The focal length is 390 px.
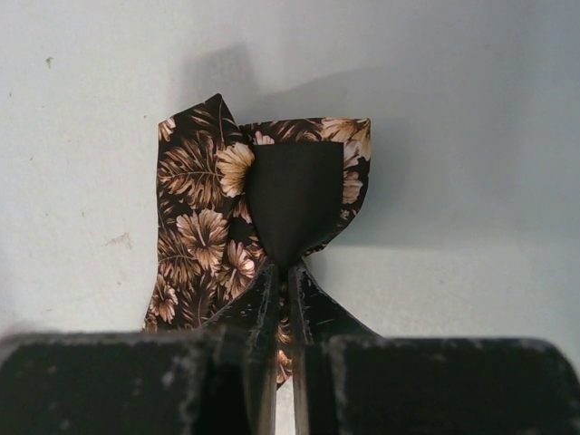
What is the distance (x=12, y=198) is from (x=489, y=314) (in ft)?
0.826

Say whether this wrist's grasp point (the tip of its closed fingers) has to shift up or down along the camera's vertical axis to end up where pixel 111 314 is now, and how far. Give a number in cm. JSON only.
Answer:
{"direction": "down", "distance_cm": 3.6}

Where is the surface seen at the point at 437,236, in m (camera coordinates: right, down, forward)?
(0.051, 0.007, 0.137)

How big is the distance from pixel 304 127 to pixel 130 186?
0.100 metres

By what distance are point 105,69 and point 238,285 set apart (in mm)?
113

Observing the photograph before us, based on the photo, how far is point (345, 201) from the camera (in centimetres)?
13.0

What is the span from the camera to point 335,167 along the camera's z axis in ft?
0.415

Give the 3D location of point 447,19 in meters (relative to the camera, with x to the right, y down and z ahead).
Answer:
(0.048, -0.060, 0.118)

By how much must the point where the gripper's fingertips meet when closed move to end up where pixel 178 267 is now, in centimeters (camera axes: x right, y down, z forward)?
(-4.7, 0.4, 2.4)

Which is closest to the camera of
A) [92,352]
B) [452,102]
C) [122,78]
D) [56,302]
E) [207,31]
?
[92,352]

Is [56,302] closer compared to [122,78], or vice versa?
[122,78]

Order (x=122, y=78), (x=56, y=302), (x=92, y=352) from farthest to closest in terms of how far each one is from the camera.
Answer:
(x=56, y=302) → (x=122, y=78) → (x=92, y=352)

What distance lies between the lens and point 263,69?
144 millimetres

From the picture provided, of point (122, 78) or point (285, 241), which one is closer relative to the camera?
point (285, 241)

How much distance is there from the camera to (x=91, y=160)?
7.49 inches

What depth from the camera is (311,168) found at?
12.8 centimetres

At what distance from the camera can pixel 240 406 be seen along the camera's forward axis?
0.049 m

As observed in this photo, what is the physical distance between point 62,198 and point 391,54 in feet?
0.589

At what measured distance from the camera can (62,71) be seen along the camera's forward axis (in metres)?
0.182

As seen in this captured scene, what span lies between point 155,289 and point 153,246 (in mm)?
21

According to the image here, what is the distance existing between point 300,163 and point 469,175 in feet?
0.182

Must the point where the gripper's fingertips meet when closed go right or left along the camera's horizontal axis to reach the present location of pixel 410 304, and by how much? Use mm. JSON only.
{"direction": "right", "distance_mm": 48}

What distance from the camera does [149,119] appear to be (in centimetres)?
17.0

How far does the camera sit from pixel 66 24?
0.173 m

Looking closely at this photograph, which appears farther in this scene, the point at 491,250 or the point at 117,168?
the point at 117,168

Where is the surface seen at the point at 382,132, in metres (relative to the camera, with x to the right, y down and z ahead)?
(0.032, -0.029, 0.134)

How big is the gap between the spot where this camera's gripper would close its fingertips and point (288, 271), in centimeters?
2.6
